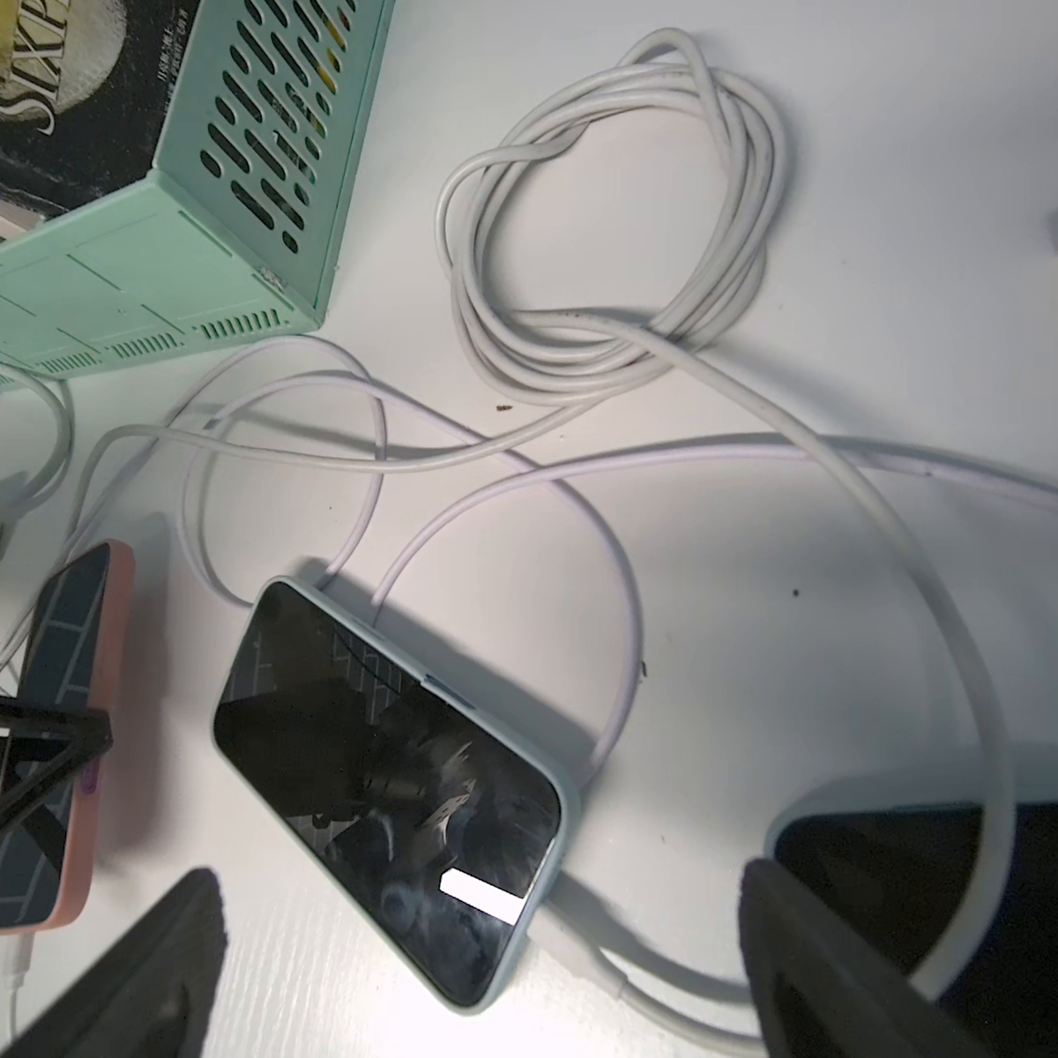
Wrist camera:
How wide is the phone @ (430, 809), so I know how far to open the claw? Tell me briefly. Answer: It measures about 7.0 cm.
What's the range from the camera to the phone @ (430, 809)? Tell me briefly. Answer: It's roughly 18.5 cm from the lens.
